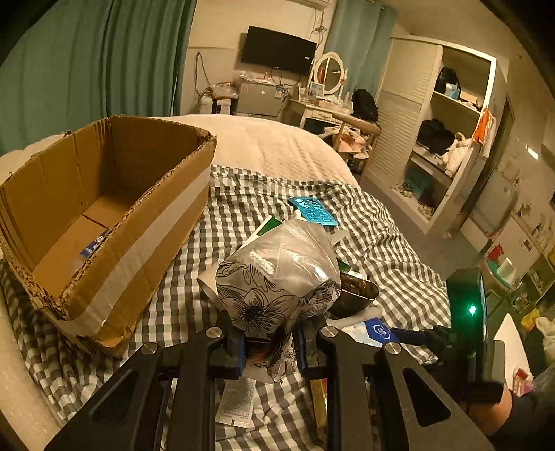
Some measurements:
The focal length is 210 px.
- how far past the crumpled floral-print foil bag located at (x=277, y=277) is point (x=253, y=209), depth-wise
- 30.1cm
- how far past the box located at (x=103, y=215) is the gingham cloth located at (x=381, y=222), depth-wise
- 13.9cm
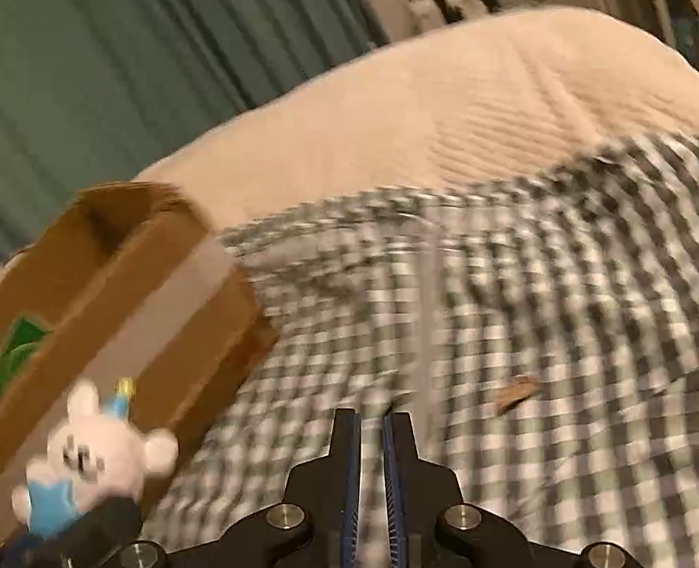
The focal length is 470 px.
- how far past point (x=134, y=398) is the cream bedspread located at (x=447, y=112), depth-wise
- 14.6cm
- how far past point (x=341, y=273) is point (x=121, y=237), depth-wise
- 6.5cm
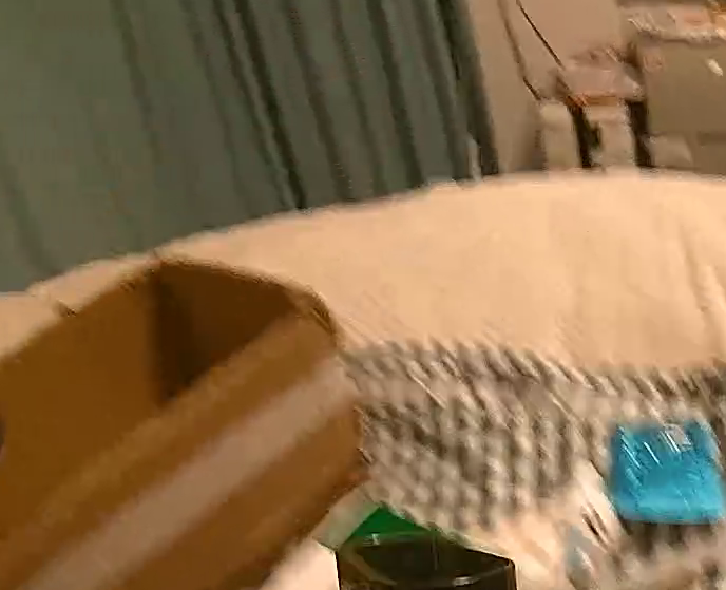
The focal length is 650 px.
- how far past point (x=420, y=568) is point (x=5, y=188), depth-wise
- 131.8cm
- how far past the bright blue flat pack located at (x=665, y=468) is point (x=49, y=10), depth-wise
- 121.7cm
